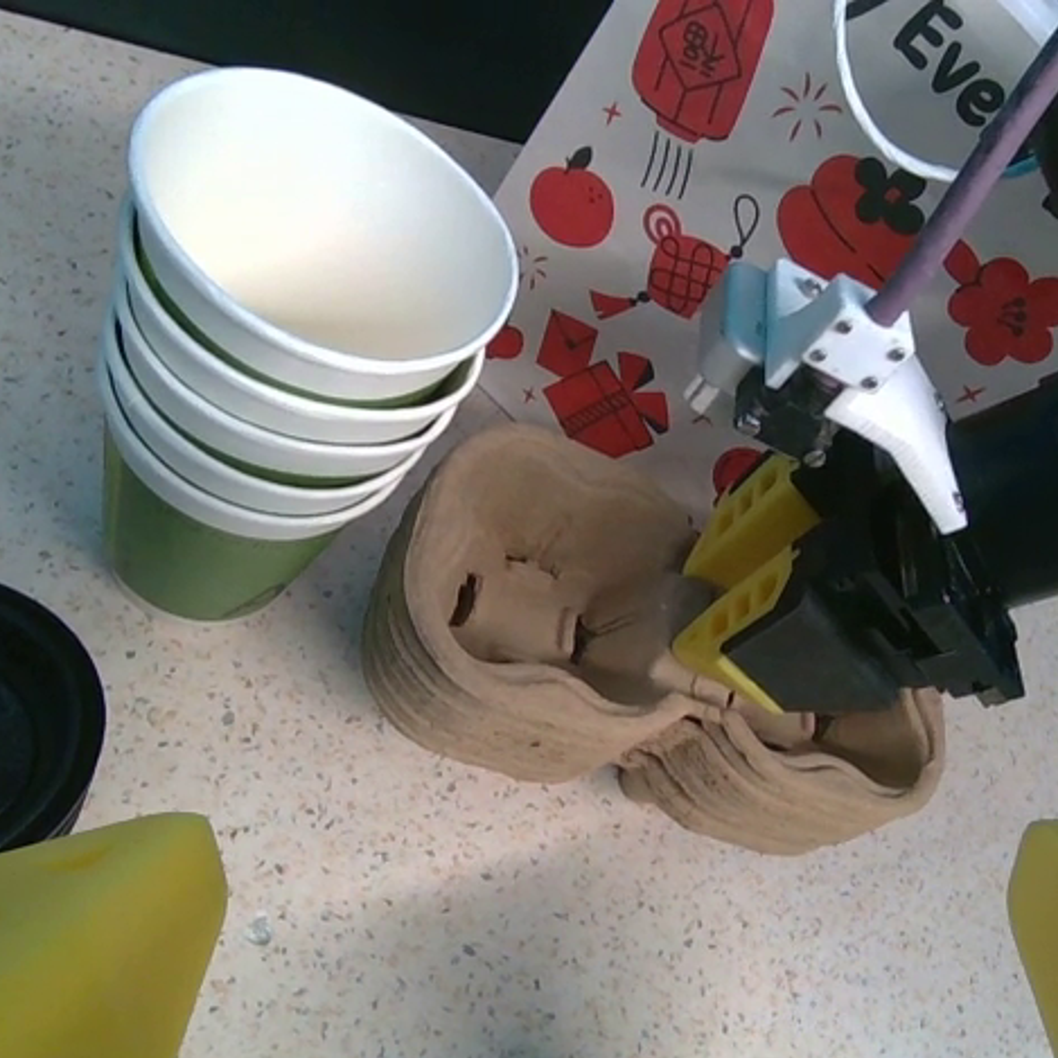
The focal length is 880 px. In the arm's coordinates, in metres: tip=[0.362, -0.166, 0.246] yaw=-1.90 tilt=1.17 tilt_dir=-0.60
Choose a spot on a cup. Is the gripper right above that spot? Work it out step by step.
Cup: pixel (319, 242)
Going straight down, the gripper lands at: (190, 1041)
Gap right in the image ≈ -0.043 m (measured parallel to the ground, though from here the point appears right of the landing spot)
Gap up in the image ≈ 0.171 m
Image right, in the arm's axes = (cos(yaw), sin(yaw)) = (cos(-1.90), sin(-1.90)) = (-0.323, -0.946)
Image up, in the arm's axes = (-sin(yaw), cos(yaw)) = (0.946, -0.323)
Move = gap right × image right + gap up × image up = -0.043 × (-0.323, -0.946) + 0.171 × (0.946, -0.323) = (0.176, -0.015) m
New position = tip + move = (0.362, -0.166) + (0.176, -0.015) = (0.538, -0.181) m
Distance to move = √(0.176² + (-0.015)²) = 0.177 m
Lined up (within 0.02 m)? 0.177 ≥ 0.02, so no
